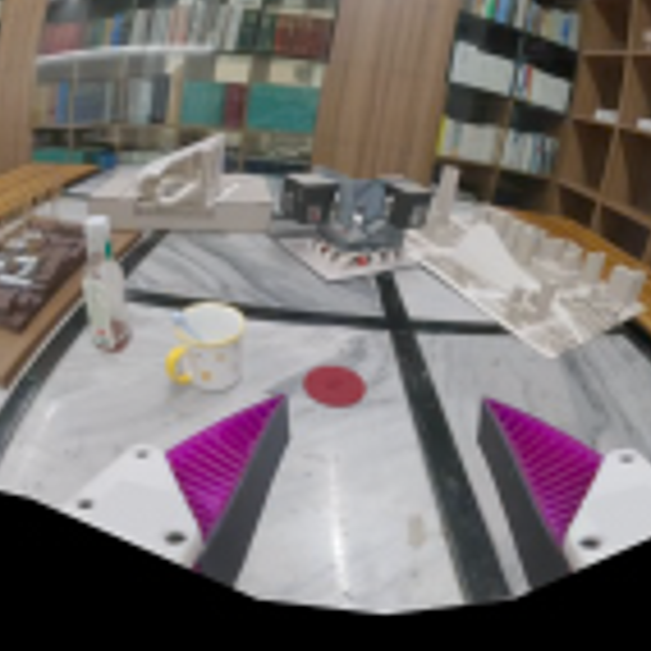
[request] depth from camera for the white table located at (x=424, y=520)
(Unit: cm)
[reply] About 39.7 cm.
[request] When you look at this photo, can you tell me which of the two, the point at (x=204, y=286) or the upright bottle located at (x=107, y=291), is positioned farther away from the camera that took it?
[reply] The point at (x=204, y=286).
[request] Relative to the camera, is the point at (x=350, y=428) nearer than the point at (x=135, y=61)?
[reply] Yes.
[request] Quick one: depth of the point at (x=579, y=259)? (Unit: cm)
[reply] About 98.8 cm.
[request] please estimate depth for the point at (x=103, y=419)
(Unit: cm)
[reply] About 45.9 cm.
